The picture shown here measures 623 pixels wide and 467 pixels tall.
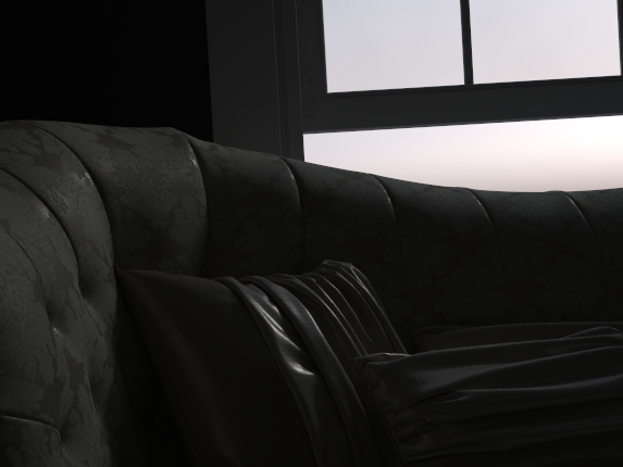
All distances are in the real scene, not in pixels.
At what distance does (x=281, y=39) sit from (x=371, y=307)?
1066 mm

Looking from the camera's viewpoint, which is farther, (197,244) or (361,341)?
(197,244)

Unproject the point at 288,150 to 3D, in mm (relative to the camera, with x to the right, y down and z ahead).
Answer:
(-63, -223, 2607)

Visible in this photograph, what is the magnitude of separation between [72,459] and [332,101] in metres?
1.64

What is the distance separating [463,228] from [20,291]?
1.14 metres

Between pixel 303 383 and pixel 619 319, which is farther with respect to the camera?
pixel 619 319

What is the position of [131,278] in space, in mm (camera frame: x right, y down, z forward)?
(-311, 78, 1640)

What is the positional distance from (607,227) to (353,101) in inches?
32.8

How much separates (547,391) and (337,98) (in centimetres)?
132

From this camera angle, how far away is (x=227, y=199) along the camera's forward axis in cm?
193

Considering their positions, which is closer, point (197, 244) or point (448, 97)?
point (197, 244)

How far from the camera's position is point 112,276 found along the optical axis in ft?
5.27

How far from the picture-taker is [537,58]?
2722 millimetres

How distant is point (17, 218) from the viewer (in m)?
1.34

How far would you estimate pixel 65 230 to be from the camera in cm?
147

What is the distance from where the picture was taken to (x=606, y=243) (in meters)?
2.07

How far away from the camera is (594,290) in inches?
79.7

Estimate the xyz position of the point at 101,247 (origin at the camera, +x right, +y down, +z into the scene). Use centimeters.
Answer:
(-35, 2, 158)

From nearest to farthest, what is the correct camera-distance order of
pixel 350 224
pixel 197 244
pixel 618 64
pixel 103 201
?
pixel 103 201, pixel 197 244, pixel 350 224, pixel 618 64

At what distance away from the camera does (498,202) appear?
2139 millimetres

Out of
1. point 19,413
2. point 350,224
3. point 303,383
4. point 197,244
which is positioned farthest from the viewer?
point 350,224

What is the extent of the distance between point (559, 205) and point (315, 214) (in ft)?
1.80

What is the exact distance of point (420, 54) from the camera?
270cm
